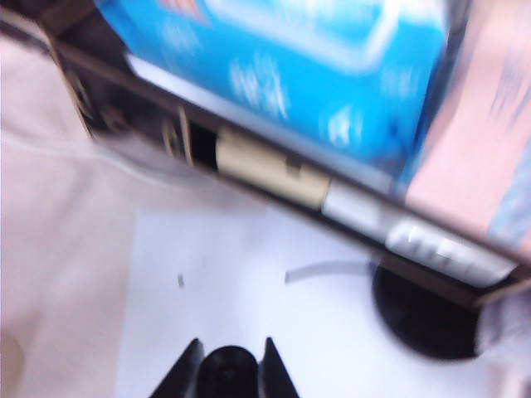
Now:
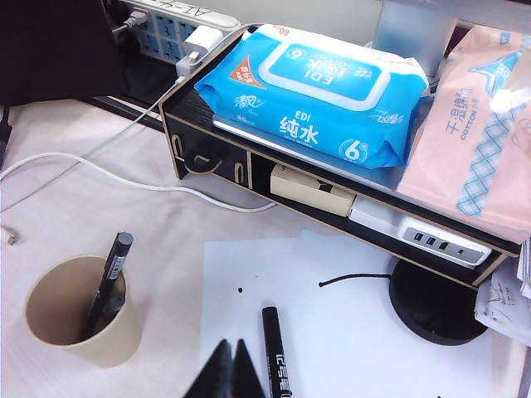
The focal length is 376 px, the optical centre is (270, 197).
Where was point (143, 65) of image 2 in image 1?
out of view
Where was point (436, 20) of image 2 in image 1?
out of view
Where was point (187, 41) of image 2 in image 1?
out of view
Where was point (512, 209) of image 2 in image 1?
out of view
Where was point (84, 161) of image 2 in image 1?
out of view
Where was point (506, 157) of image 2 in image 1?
out of view
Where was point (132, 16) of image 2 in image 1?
out of view
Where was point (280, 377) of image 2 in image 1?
out of view
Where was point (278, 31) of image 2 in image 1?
out of view
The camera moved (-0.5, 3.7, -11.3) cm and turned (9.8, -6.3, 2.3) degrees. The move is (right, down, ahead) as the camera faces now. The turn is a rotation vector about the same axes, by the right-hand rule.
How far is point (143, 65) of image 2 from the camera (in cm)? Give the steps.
Match in image 1: out of view, so can't triangulate
Depth ≈ 62.7 cm
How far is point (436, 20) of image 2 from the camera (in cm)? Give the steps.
Match in image 1: out of view, so can't triangulate
Depth ≈ 36.3 cm
